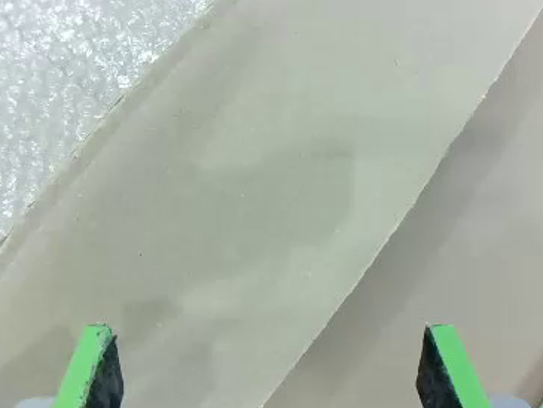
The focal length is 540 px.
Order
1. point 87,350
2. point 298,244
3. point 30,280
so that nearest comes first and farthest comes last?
point 87,350 → point 30,280 → point 298,244

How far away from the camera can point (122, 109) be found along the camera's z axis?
14.7 centimetres

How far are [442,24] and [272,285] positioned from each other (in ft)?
0.423

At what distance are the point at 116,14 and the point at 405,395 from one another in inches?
9.18

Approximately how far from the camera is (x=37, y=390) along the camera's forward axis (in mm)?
150

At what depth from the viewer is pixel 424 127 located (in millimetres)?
224

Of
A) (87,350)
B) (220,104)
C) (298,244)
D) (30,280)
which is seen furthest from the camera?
(298,244)

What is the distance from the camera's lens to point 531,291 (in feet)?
0.891

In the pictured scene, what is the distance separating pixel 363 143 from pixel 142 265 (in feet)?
0.315

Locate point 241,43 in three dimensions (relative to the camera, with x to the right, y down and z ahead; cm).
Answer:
(-0.9, -4.8, 15.7)

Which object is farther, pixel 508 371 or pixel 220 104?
pixel 508 371

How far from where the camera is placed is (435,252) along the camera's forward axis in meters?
0.262

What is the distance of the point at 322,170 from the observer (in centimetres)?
19.5

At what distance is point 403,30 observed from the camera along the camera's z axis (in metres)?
0.198

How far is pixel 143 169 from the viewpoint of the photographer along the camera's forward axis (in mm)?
151

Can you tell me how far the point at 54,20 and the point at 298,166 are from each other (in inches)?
5.55

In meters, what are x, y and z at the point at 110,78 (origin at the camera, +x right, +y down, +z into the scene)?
(-0.074, -0.057, 0.234)

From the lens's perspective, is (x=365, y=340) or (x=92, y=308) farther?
(x=365, y=340)

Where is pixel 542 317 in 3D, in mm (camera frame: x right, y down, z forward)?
(151, 65, 271)

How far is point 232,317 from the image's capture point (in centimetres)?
19.1

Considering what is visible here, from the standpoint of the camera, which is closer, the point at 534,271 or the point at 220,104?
the point at 220,104

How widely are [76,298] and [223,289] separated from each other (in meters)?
0.053

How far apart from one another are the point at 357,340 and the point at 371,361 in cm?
1.3
